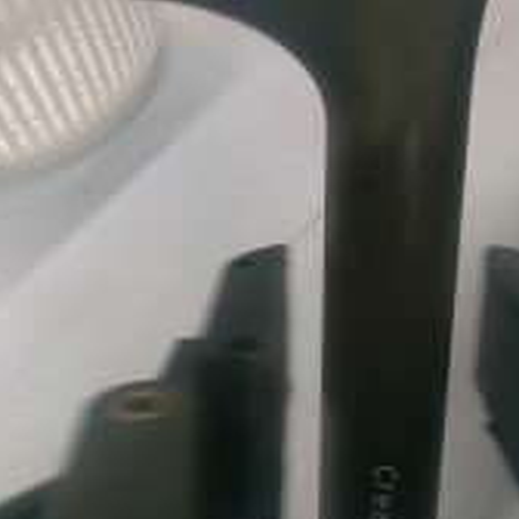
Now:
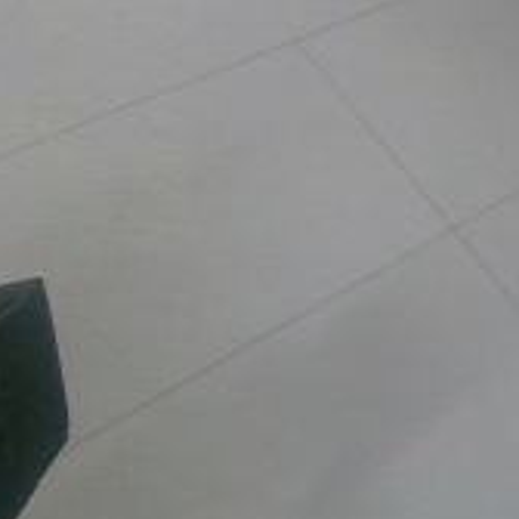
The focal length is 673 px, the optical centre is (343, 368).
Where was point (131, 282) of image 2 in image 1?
out of view
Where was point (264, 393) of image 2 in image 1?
out of view
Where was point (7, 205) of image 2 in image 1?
out of view
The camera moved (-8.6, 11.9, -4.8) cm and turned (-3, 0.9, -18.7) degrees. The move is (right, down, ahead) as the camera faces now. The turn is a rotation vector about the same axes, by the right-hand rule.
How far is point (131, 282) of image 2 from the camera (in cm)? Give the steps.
Match in image 1: out of view, so can't triangulate
Depth by eye ≈ 19.5 cm
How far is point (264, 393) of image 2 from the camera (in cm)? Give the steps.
Match in image 1: out of view, so can't triangulate
Depth by eye ≈ 18.8 cm
